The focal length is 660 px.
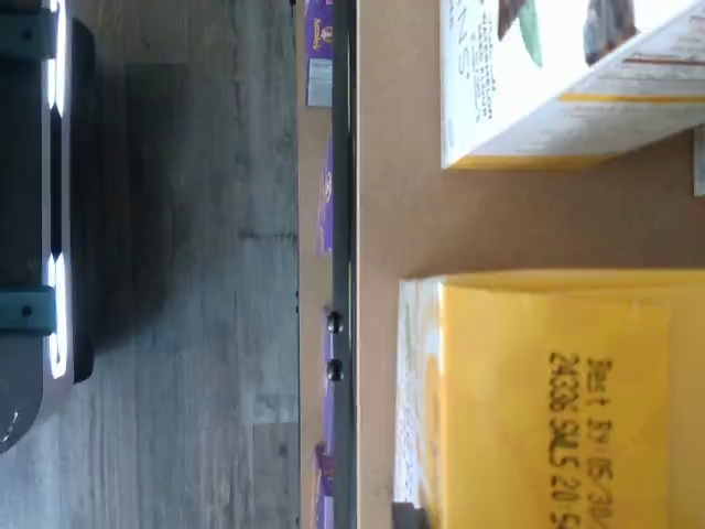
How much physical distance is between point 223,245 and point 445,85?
2.450 ft

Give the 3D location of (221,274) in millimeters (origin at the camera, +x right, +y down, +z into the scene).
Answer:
(-197, -2, 935)

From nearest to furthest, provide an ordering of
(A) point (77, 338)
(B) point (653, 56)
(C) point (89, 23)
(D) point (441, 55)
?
(B) point (653, 56) < (D) point (441, 55) < (A) point (77, 338) < (C) point (89, 23)

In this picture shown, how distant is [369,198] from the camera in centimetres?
23.0

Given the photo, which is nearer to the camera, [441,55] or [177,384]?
[441,55]

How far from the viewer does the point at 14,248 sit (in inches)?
23.28

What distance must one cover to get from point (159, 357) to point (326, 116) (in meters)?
0.40

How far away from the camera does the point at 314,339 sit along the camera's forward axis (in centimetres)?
88.0

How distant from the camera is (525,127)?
169mm

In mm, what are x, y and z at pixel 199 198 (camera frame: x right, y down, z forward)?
(-227, -109, 933)

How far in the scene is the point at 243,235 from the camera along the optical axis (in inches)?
36.98

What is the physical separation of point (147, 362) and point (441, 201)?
77.4 cm

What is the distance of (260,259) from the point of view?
3.089 feet

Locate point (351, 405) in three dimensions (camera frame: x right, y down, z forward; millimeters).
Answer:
(-4, 48, 250)

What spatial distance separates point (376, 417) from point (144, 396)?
2.503 ft

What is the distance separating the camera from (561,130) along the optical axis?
0.566 ft

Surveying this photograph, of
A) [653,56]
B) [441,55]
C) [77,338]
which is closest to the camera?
[653,56]

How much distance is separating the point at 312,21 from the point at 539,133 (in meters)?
0.56

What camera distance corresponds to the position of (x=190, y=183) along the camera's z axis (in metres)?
0.93

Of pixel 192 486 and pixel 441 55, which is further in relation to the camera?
pixel 192 486

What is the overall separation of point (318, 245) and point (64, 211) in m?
0.29

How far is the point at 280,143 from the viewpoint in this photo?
3.108 feet

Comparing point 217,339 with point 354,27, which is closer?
point 354,27
